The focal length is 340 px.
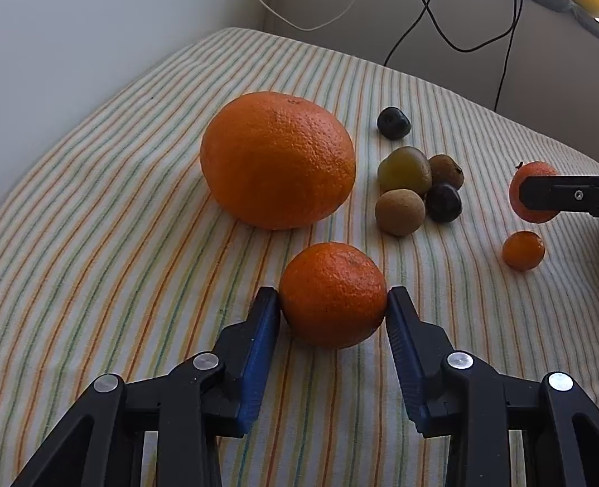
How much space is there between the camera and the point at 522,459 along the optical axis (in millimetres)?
103

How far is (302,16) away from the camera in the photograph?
1.485 feet

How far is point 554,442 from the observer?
47 millimetres

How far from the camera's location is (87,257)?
131 mm

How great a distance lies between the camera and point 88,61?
17.1cm

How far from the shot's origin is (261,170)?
0.13 metres

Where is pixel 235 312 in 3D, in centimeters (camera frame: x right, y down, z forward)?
(-2.5, 2.7, 13.1)

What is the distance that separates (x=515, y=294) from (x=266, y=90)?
0.23 meters

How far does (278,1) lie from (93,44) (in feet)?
1.27

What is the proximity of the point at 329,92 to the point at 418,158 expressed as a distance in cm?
11.5

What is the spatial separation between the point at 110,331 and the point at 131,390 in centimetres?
5.0

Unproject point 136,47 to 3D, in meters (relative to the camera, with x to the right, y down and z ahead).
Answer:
(-0.131, -0.147, 0.214)

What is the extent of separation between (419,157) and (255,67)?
17.1 cm

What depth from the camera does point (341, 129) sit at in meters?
0.15

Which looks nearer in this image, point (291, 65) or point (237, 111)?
point (237, 111)

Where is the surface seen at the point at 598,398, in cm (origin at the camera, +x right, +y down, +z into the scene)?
(15.9, 9.3, 12.0)

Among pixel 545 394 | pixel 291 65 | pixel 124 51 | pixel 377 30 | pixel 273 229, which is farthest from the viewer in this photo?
pixel 377 30

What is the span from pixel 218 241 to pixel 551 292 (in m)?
0.19

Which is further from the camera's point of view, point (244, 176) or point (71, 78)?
point (71, 78)

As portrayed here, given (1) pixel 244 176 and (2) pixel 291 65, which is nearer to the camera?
(1) pixel 244 176

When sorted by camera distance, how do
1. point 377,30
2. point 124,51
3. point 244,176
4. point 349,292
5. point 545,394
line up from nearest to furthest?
point 545,394 < point 349,292 < point 244,176 < point 124,51 < point 377,30

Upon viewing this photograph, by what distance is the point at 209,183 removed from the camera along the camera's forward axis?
0.467 feet

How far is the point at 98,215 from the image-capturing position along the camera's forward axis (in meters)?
0.15
